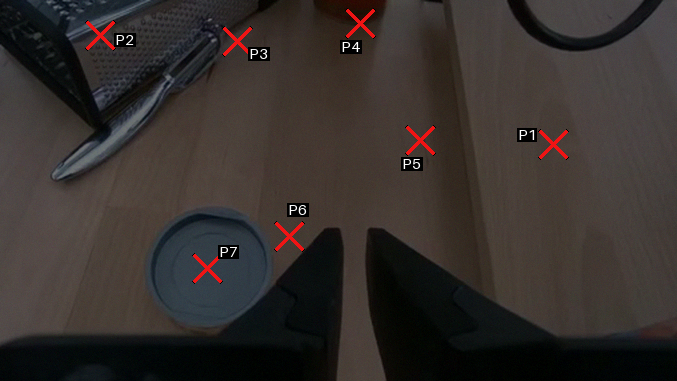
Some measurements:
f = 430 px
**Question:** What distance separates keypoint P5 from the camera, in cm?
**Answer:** Its depth is about 32.4 cm.

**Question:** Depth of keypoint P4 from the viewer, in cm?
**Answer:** Its depth is about 38.2 cm.

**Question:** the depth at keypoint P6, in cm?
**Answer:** 27.0 cm from the camera.

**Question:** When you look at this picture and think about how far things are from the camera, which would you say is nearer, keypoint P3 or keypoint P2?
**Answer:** That's keypoint P2.

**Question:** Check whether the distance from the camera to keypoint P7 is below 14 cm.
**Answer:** No.

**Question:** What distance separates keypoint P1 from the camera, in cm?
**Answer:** The camera is 27.7 cm from keypoint P1.

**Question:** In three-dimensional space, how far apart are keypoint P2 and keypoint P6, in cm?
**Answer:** 16.4 cm

